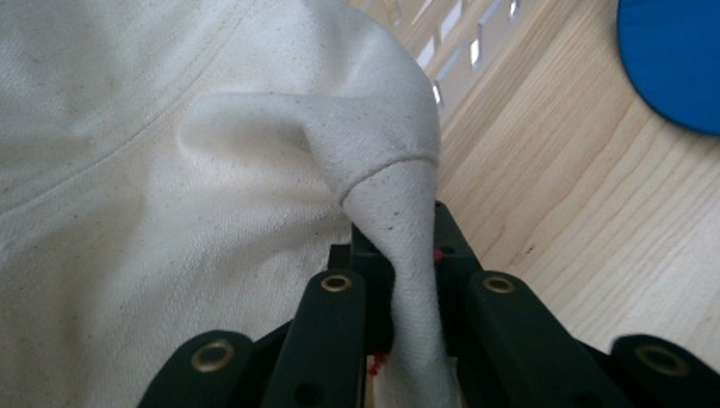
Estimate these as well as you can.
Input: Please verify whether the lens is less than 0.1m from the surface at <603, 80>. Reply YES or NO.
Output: NO
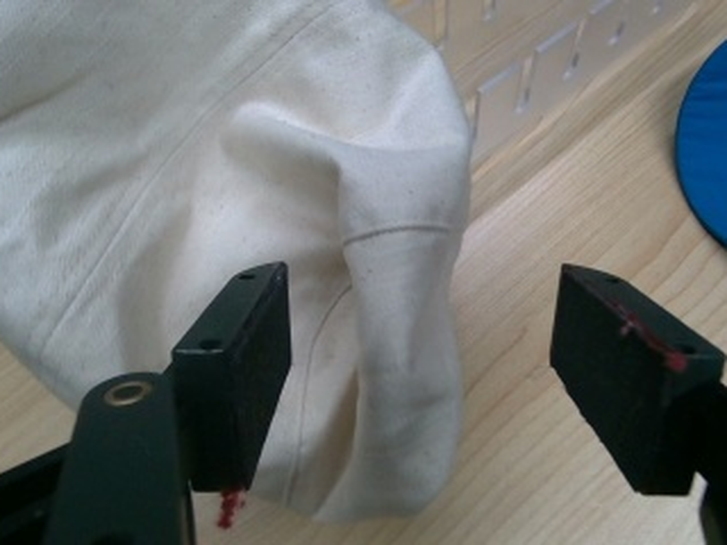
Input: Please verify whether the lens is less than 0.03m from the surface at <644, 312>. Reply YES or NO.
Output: NO
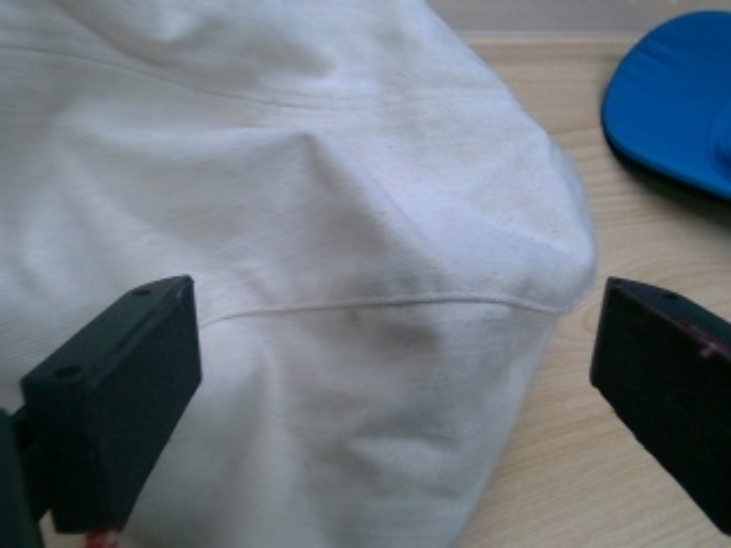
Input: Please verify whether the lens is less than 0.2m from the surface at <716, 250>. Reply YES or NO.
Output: NO
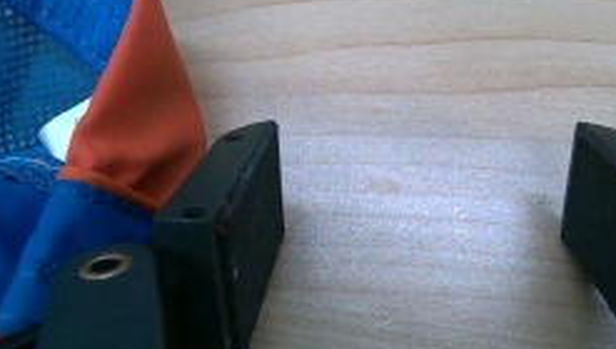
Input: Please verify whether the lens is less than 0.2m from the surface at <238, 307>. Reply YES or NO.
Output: YES
